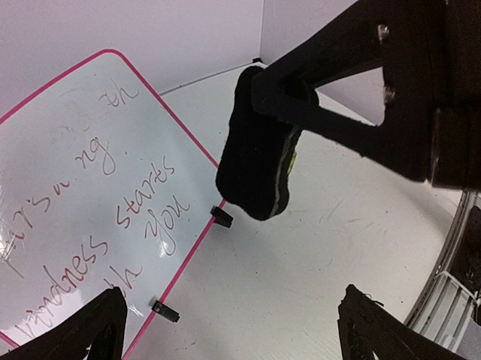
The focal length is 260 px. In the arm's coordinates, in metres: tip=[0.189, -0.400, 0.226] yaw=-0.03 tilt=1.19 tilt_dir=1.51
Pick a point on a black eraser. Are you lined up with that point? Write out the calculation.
Black eraser: at (255, 150)
Going straight down, the gripper lands at: (222, 346)
Gap right in the image ≈ 0.008 m
Gap up in the image ≈ 0.063 m
Image right, in the arm's axes = (cos(yaw), sin(yaw)) = (cos(-0.03), sin(-0.03)) = (1.000, -0.030)
Image up, in the arm's axes = (-sin(yaw), cos(yaw)) = (0.030, 1.000)
Move = gap right · image right + gap up · image up = 0.008 · (1.000, -0.030) + 0.063 · (0.030, 1.000) = (0.010, 0.063) m
Target = tip + move = (0.189, -0.400) + (0.010, 0.063) = (0.199, -0.337) m
Distance to move = √(0.010² + 0.063²) = 0.064 m
Lined up (within 0.02 m)? 0.064 ≥ 0.02, so no
